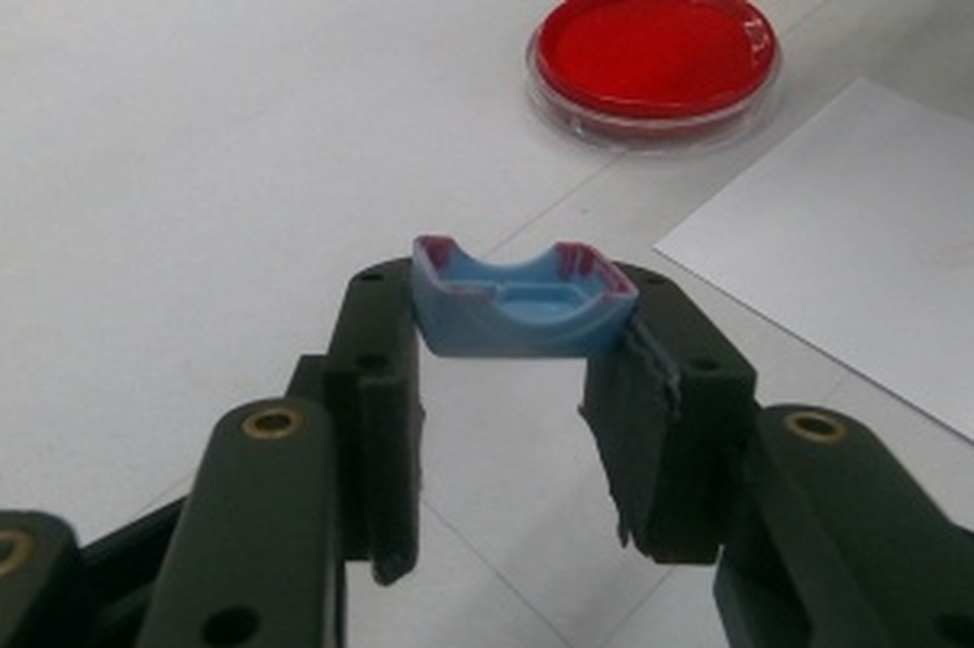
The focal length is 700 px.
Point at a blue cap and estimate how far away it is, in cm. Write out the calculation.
Pixel: (517, 301)
Edges: (414, 296), (636, 296)
Size in the image = 636 − 414 = 222 px
Real size ≈ 2.4 cm
Depth = focal length × real size ÷ size in the image = 700 × 2.4 ÷ 222 = 7.6 cm
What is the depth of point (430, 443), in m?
0.164
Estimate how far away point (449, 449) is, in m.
0.163
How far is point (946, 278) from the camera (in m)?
0.178
